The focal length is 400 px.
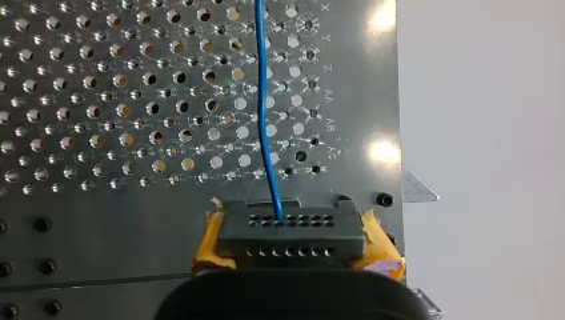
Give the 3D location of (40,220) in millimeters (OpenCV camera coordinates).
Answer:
(-168, 34, 278)

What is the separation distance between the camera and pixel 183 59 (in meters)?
0.28

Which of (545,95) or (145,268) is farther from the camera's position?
(545,95)

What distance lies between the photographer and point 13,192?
0.28m

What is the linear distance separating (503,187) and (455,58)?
0.11 metres

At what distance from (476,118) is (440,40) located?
65mm

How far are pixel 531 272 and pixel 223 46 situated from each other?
306mm

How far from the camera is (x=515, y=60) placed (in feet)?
1.00

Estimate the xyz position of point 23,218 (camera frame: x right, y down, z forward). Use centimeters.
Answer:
(-18.1, 3.2, 27.9)

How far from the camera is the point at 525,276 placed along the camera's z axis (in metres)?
0.34

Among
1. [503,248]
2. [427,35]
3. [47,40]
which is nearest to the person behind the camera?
[47,40]

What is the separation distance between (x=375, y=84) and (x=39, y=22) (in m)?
0.23

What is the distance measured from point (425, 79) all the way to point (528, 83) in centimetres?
8.2

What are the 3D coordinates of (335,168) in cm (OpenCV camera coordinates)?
(3.6, -0.2, 28.6)

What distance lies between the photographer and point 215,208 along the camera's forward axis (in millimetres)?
284

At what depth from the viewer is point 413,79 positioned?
11.81 inches

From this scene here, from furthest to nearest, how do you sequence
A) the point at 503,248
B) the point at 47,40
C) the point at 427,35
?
the point at 503,248, the point at 427,35, the point at 47,40

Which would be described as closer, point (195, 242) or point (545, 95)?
point (195, 242)

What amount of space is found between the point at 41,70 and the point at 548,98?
14.60 inches

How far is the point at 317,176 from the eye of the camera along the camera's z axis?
286 mm

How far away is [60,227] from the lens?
281 mm

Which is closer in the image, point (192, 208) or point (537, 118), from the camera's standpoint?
point (192, 208)

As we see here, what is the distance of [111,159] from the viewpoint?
27.8 centimetres
